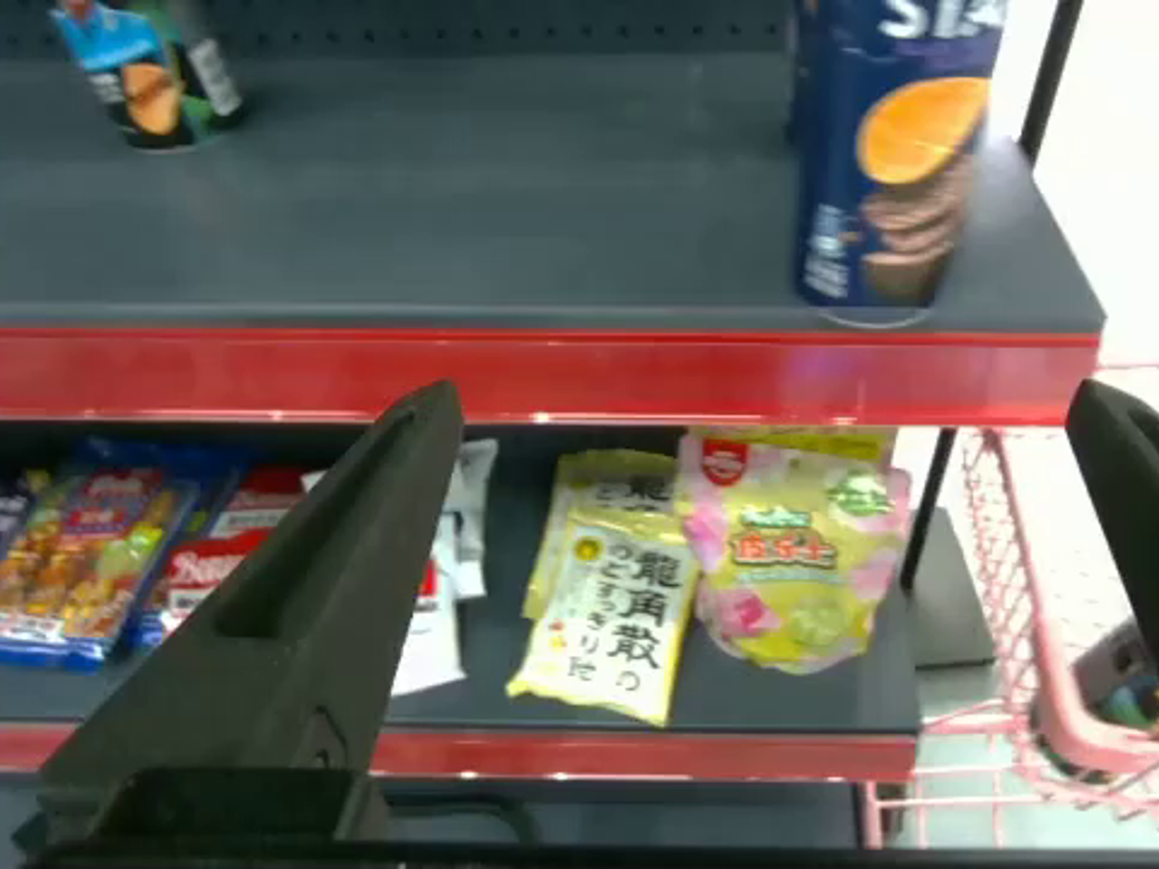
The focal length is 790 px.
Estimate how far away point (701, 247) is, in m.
0.356
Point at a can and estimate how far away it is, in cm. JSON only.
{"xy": [904, 51], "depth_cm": 24.0}
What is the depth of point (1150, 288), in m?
1.906
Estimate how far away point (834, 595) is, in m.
0.607
